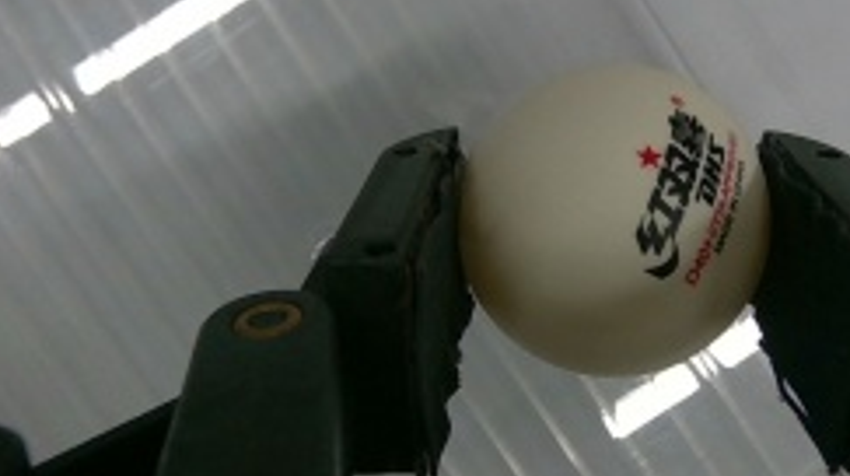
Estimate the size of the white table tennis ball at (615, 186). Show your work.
Physical span ≈ 3.7 cm
Edges: (615, 68), (615, 372)
Span in the image = 372 − 68 = 304 px
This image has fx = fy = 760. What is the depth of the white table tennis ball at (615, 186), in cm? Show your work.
Depth = focal length × physical span / span in the image = 760 × 3.7 / 304 = 9.2 cm
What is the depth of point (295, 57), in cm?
14.6
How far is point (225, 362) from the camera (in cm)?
6.4
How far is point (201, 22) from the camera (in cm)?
14.5
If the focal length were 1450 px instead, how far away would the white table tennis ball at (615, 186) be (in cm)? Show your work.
Depth = focal length × physical span / span in the image = 1450 × 3.7 / 304 = 17.6 cm
